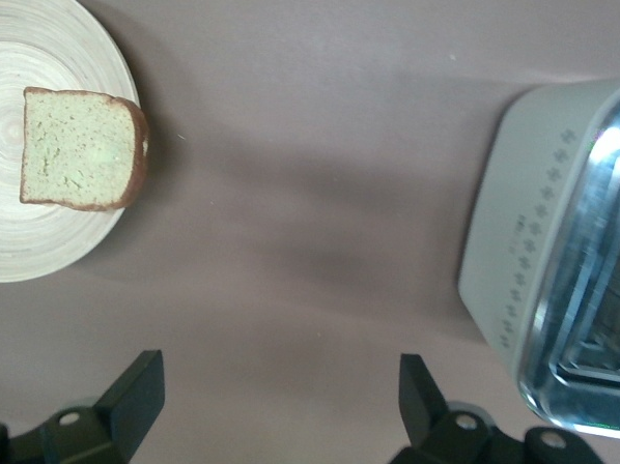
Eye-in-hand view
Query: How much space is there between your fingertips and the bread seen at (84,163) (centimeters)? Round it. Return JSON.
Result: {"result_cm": 34}
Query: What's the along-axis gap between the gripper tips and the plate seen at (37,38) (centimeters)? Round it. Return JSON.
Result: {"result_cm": 27}
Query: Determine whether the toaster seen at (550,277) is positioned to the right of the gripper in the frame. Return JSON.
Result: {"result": true}
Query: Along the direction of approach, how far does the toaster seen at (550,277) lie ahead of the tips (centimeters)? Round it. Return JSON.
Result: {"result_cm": 10}
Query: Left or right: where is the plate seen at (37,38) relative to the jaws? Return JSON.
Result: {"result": "left"}
